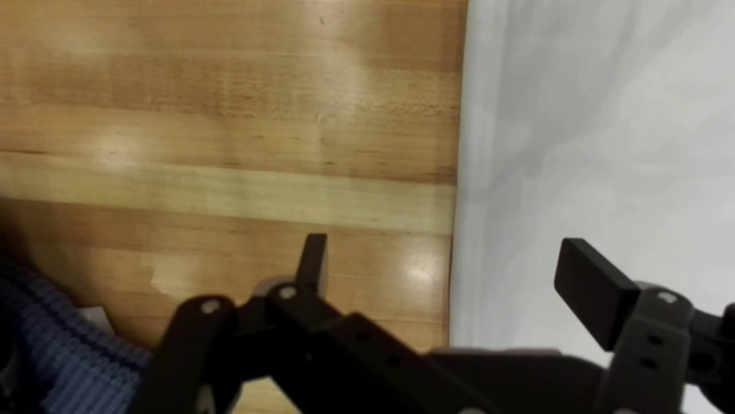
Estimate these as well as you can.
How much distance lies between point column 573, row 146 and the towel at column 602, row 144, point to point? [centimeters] I get 1.3 cm.
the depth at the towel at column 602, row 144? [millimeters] 192 mm, roughly.
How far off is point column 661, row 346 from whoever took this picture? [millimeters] 88 mm from the camera.
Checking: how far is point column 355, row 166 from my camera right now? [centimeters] Around 20.8 cm.
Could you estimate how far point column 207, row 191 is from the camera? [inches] Depth: 8.7 in.
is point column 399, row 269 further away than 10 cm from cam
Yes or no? yes
